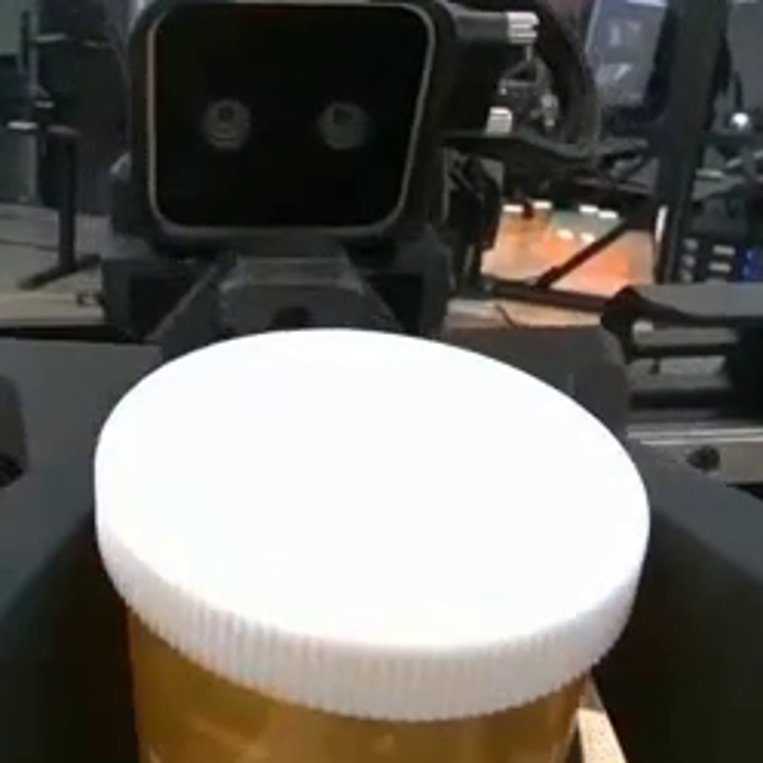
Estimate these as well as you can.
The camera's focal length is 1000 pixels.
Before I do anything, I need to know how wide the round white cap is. 4.2 cm
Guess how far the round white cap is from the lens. 7.5 cm
